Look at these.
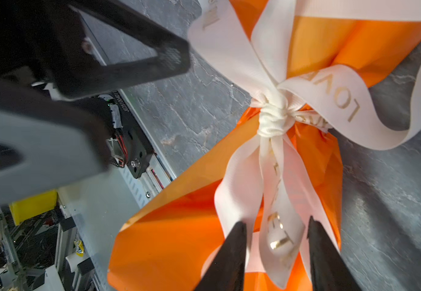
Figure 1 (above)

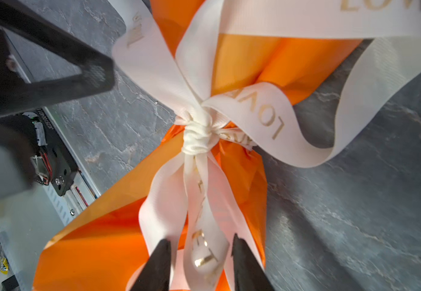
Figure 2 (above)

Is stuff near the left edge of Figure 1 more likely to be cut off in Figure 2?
Yes
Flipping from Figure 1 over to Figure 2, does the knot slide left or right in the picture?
Left
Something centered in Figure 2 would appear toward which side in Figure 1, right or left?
Right
